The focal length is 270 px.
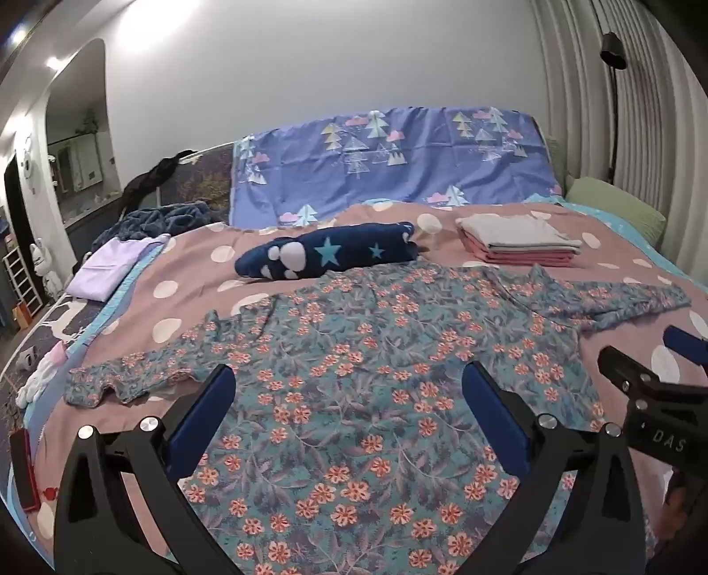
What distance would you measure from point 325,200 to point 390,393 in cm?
92.5

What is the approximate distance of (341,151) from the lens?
1.029 m

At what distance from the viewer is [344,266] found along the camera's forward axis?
518mm

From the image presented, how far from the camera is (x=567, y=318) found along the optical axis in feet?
0.890

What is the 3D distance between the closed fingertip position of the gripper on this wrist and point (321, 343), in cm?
21.0

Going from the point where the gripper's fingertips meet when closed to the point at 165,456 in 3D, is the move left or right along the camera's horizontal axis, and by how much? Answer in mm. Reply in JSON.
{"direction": "left", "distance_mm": 53}

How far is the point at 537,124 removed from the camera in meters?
0.935

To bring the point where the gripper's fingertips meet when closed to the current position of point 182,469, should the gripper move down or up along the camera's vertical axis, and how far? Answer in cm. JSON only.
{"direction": "down", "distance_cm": 2.0}

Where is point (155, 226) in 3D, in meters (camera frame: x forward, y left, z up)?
(0.885, 0.794, 0.253)

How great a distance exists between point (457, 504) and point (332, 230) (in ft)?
1.628

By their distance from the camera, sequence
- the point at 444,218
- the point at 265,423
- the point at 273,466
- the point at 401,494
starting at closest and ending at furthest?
the point at 401,494
the point at 273,466
the point at 265,423
the point at 444,218

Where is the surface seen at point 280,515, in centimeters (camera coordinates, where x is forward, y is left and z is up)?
(16.0, 5.7, -18.6)

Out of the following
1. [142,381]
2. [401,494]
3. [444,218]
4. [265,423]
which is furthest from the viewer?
[444,218]

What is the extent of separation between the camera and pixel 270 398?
0.854 feet

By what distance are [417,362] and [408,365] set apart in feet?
0.040

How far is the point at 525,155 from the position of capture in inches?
37.22

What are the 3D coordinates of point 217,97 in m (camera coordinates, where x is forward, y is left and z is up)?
(1.043, 0.699, 1.005)

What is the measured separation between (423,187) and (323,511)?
1081 mm

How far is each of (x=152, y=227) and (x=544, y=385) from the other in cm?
125.4

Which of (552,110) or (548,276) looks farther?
(552,110)

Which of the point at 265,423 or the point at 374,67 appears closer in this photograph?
the point at 265,423

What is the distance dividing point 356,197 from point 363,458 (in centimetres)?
98.1

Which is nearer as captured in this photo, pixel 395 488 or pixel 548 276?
pixel 395 488

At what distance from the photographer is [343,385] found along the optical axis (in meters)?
0.273

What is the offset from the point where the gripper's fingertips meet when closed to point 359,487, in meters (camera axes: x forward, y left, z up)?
(0.049, -0.008, -0.128)

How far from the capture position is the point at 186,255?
2.155ft

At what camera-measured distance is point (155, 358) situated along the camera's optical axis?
1.211 feet
